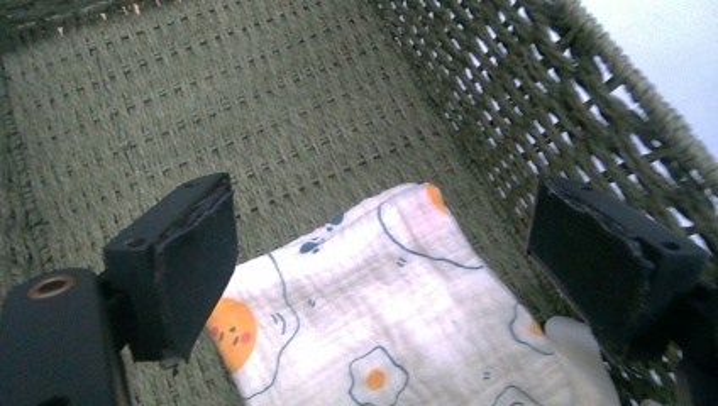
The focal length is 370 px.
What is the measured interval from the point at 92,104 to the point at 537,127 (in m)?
0.265

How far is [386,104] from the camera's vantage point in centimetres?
24.5

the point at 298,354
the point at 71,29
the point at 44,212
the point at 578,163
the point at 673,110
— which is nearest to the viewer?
the point at 673,110

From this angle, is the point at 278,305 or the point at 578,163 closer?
the point at 578,163

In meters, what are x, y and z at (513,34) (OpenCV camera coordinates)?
(0.067, -0.073, 0.157)

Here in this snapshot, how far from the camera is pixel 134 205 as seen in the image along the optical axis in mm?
217

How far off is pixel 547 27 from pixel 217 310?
191 mm

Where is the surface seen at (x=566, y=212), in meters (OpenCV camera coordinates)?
(0.047, 0.002, 0.082)

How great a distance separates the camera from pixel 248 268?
0.184 metres

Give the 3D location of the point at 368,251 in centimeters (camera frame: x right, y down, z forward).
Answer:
(0.5, 2.4, 18.3)

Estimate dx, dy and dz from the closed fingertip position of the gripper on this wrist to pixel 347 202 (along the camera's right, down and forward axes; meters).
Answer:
(-0.011, 0.004, 0.115)

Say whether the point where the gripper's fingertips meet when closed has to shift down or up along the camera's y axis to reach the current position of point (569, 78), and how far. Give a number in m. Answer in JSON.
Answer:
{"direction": "up", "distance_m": 0.043}

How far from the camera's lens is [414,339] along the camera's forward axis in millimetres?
183

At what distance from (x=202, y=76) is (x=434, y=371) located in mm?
229

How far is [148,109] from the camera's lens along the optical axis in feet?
0.779

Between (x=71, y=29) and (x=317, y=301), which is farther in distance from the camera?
(x=71, y=29)

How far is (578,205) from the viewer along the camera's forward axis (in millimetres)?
80

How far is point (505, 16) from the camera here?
156 millimetres

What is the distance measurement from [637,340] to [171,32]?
30.0 cm

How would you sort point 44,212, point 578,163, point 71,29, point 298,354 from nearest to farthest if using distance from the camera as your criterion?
point 578,163 → point 298,354 → point 44,212 → point 71,29

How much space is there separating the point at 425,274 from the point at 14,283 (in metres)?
0.201

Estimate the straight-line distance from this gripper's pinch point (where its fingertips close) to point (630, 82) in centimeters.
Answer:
9.3

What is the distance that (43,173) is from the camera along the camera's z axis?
0.724 ft

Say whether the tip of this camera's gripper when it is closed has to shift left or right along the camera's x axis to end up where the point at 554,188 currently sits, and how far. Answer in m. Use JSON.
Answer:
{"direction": "right", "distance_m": 0.041}

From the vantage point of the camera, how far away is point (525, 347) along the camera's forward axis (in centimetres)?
17.8

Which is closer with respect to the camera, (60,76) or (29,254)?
(29,254)

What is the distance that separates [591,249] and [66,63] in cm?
31.4
